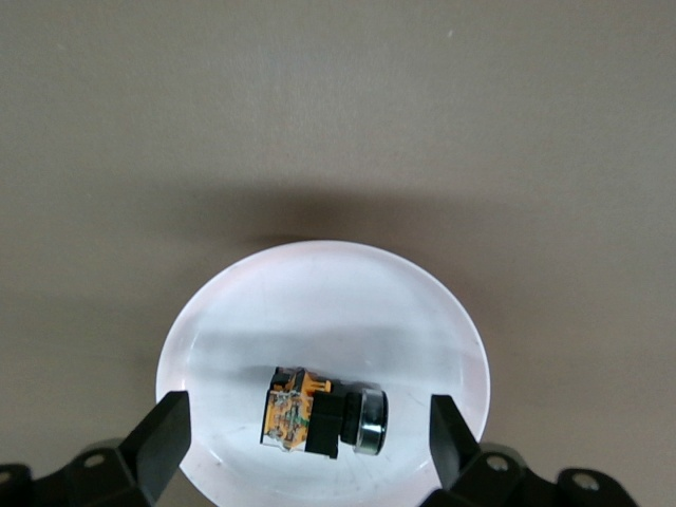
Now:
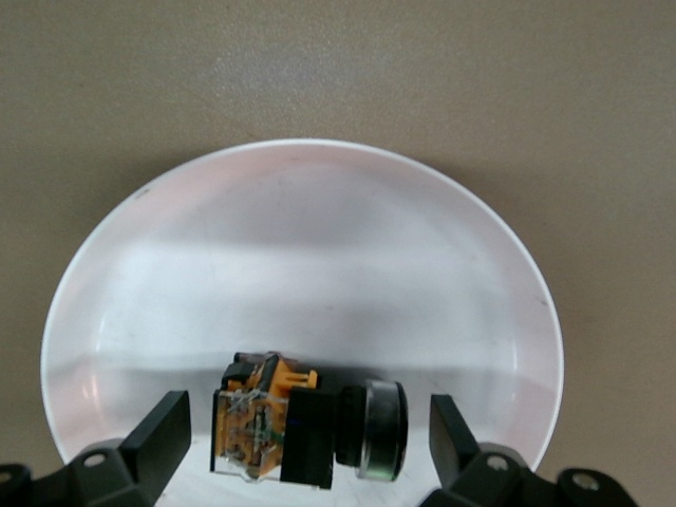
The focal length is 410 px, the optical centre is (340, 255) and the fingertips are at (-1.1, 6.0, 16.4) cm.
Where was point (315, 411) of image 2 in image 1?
[329, 407]
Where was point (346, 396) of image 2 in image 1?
[349, 398]
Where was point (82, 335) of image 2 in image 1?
[180, 352]
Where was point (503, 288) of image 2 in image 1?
[454, 332]
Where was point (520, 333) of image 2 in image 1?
[464, 361]
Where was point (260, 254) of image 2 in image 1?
[297, 303]
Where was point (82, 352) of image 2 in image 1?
[179, 362]
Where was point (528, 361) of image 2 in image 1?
[470, 380]
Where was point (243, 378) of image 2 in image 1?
[283, 383]
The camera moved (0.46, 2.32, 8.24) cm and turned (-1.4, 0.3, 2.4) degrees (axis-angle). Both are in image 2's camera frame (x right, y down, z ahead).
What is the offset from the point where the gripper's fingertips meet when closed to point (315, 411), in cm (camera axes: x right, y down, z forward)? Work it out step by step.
Same point in image 1: (329, 407)
Lens distortion: small
Corrected for the turn = (329, 407) rotated by (1.4, -0.3, -2.4) degrees = (333, 396)
Parallax in x = 333 - 315 = 18 px
Pixels from centre = 333 - 340 = -7 px
Depth = (focal length · move right - pixels from centre · move ahead) / parallax = (410 · 0.46 - (-7) · 8.24) / 18 = (188.6 - (-57.68)) / 18 = 246.28 / 18 = 13.7 cm
Right of the camera = (x - centre x) · depth / focal length = (315 - 340) · 13.7 / 410 = -0.8 cm
Down from the camera = (y - centre y) · depth / focal length = (411 - 255) · 13.7 / 410 = 5.2 cm
From the fingertips = (right, down, depth) - fingertips = (-0.8, 5.2, 13.7) - (-1.1, 6.0, 16.4) = (0.3, -0.8, -2.7) cm
Would closing now pinch that exact spot? maybe
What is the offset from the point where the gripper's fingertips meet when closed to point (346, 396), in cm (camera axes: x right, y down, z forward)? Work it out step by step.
Same point in image 1: (349, 398)
Lens distortion: small, but the point shifts too little to triangulate reliably
Depth ≈ 14.4 cm
Right of the camera = (x - centre x) · depth / focal length = (346 - 340) · 14.4 / 410 = 0.2 cm
Down from the camera = (y - centre y) · depth / focal length = (396 - 255) · 14.4 / 410 = 5.0 cm
From the fingertips = (right, down, depth) - fingertips = (0.2, 5.0, 14.4) - (-1.1, 6.0, 16.4) = (1.3, -1.0, -2.0) cm
Would closing now pinch that exact spot? maybe
